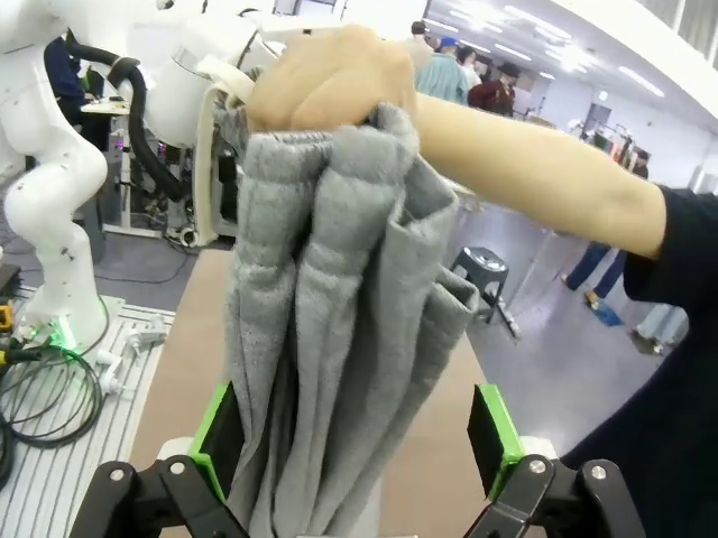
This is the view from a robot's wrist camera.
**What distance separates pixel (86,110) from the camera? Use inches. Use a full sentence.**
The camera is separated from pixel (86,110) by 70.6 in.

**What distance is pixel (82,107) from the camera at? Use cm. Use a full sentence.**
The distance between the lens and pixel (82,107) is 182.8 cm.

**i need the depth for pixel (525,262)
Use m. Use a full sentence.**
In camera coordinates, pixel (525,262) has a depth of 3.454 m.

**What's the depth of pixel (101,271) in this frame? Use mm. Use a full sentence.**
Pixel (101,271) appears at a camera distance of 1983 mm.

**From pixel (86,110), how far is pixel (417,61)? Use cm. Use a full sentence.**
The straight-line distance between pixel (86,110) and pixel (417,61) is 308.9 cm.

